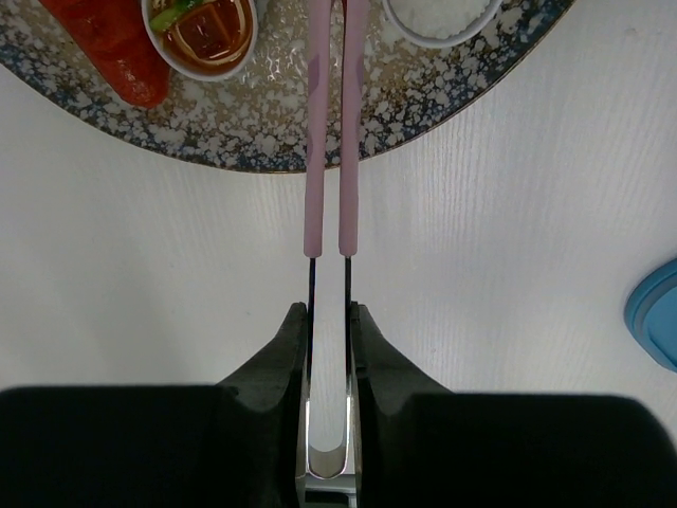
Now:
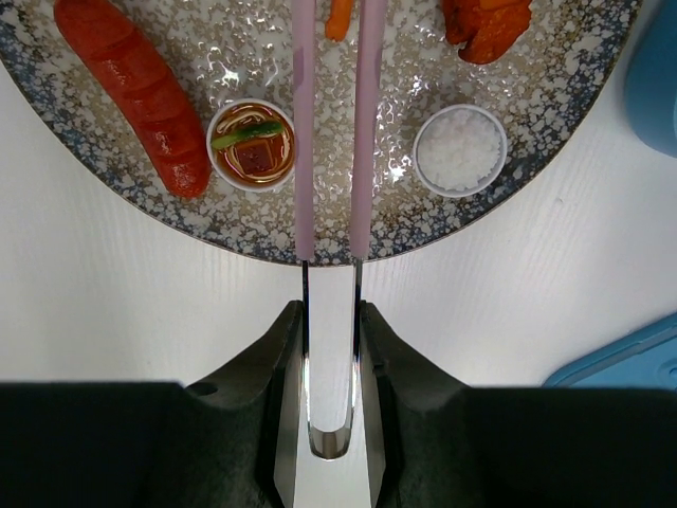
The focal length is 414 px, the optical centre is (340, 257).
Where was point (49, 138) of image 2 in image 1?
[0, 68]
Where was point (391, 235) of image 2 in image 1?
[400, 116]
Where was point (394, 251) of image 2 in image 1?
[405, 136]
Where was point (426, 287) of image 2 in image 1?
[460, 185]
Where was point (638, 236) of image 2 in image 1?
out of view
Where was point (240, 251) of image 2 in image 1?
[223, 164]
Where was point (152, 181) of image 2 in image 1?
[112, 96]
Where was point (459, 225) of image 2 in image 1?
[486, 85]
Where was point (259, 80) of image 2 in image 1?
out of view
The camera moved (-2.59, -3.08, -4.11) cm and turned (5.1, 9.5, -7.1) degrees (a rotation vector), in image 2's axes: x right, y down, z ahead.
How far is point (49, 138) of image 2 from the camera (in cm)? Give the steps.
In image 1: (0, 68)
Lens distortion: small
With the camera's turn undone = (0, 68) rotated by (-5.1, -9.5, 7.1) degrees = (-85, 35)
Disparity in x = -85 - 49 = -134 px
Pixels from centre = -85 - 340 = -425 px
Depth = (focal length * move right - pixels from centre * move ahead) / disparity = (414 * (-2.59) - (-425) * (-4.11)) / (-134) = (-1072.26 - 1746.75) / (-134) = -2819.01 / (-134) = 21.0 cm
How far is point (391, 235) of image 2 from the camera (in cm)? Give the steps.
In image 1: (400, 116)
Lens distortion: small
With the camera's turn undone = (400, 116) rotated by (-5.1, -9.5, 7.1) degrees = (344, 161)
Disparity in y = 161 - 235 = -74 px
Pixels from centre = 161 - 257 = -96 px
Depth = (focal length * move down - pixels from centre * move ahead) / disparity = (414 * (-3.08) - (-96) * (-4.11)) / (-74) = (-1275.12 - 394.56) / (-74) = -1669.68 / (-74) = 22.6 cm
